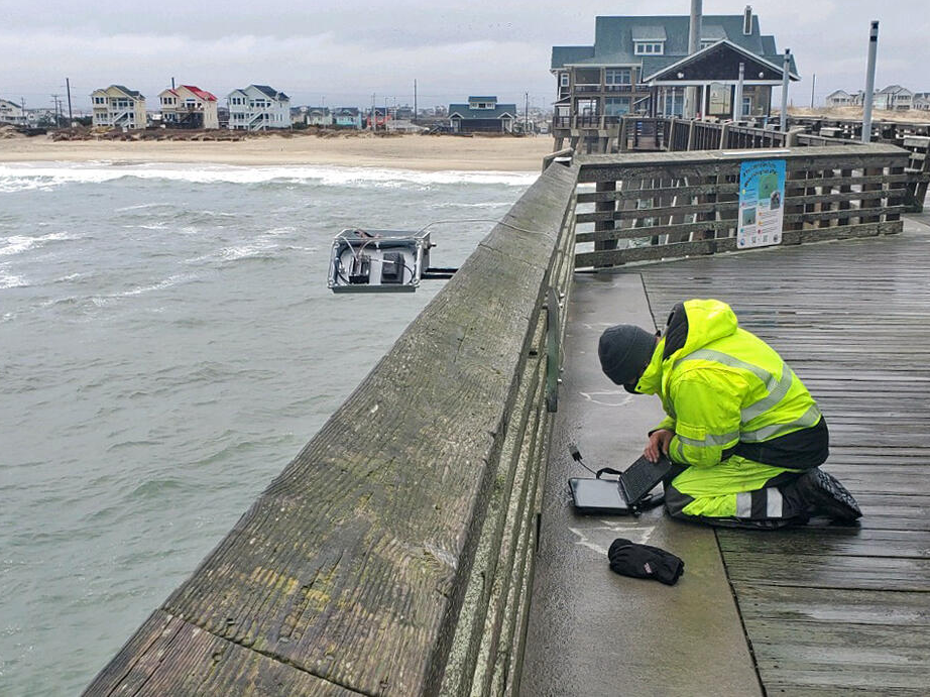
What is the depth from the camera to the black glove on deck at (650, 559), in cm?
344.9
